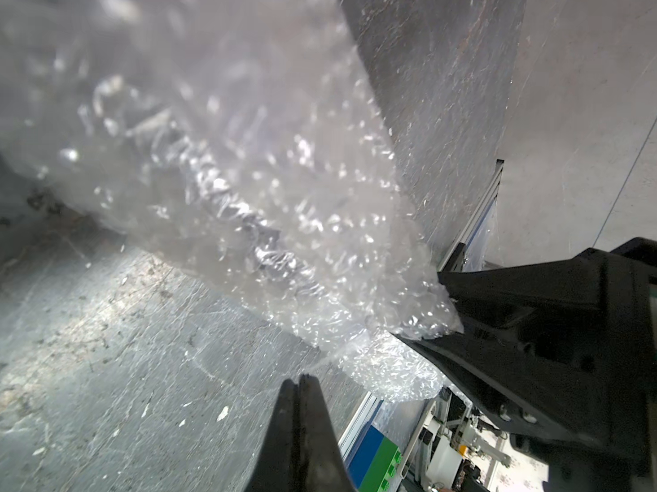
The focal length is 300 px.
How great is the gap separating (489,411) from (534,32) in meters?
0.56

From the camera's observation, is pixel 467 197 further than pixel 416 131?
Yes

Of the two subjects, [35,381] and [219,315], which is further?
[219,315]

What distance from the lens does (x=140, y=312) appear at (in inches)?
4.27

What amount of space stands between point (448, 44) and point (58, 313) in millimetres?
308

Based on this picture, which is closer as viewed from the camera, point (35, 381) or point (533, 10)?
point (35, 381)

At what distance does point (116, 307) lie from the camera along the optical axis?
101 mm

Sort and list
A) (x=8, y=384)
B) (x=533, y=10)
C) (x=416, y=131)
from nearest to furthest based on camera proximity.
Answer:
1. (x=8, y=384)
2. (x=416, y=131)
3. (x=533, y=10)

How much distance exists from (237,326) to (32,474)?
85 mm

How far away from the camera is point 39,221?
0.08m

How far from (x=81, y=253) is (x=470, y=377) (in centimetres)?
16.0

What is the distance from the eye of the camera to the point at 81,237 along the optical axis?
86mm

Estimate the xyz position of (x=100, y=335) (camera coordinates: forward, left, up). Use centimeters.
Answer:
(9.9, 8.0, -2.9)

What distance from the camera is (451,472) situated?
100.8cm

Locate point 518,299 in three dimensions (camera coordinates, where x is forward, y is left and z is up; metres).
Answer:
(0.145, -0.084, -0.022)

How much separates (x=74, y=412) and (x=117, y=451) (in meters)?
0.03

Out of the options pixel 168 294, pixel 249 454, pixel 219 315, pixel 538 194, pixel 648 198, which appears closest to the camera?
pixel 168 294

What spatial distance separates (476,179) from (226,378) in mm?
468

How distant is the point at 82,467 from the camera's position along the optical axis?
109mm

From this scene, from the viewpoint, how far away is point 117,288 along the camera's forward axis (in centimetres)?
9.9

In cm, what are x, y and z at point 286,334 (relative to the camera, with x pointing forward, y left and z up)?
(19.3, 2.8, -5.2)

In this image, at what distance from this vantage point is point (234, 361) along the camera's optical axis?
16.0 cm

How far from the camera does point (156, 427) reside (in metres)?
0.13
